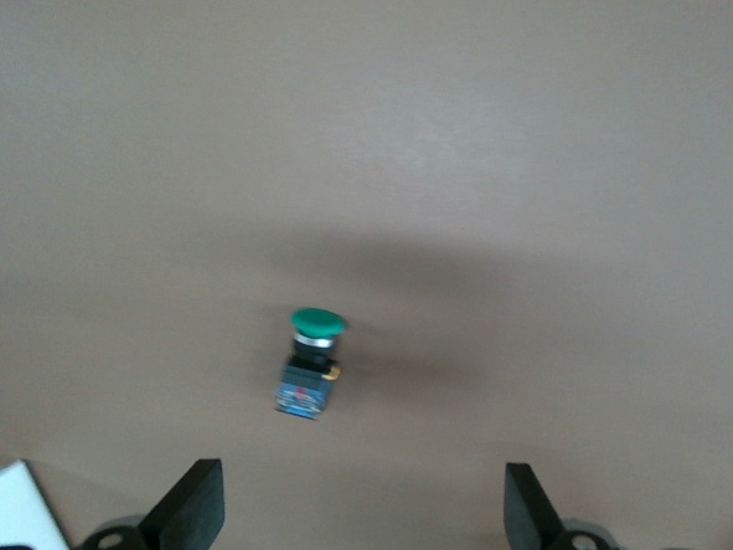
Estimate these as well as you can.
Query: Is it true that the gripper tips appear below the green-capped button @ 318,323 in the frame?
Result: yes
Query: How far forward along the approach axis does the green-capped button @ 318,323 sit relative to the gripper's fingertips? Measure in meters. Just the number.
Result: 0.191
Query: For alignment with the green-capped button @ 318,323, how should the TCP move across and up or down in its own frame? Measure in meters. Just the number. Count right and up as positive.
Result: -0.047, 0.021
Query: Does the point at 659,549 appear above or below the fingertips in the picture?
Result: below
